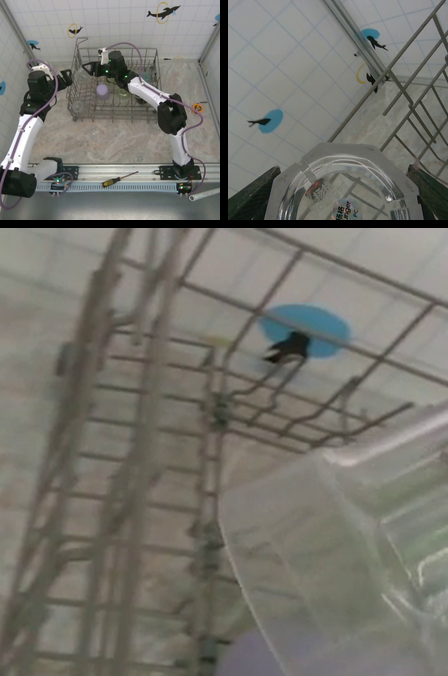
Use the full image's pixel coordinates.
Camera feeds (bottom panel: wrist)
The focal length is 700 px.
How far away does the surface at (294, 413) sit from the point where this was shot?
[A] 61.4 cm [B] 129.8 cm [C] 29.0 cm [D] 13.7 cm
[A]

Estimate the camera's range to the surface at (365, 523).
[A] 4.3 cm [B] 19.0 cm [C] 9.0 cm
[B]

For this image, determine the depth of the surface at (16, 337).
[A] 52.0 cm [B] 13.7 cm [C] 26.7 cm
[A]

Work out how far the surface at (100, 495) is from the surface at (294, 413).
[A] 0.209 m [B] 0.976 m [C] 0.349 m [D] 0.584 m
[A]

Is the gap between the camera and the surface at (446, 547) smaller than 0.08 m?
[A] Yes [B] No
[B]

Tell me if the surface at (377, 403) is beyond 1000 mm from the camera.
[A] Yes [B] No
[B]

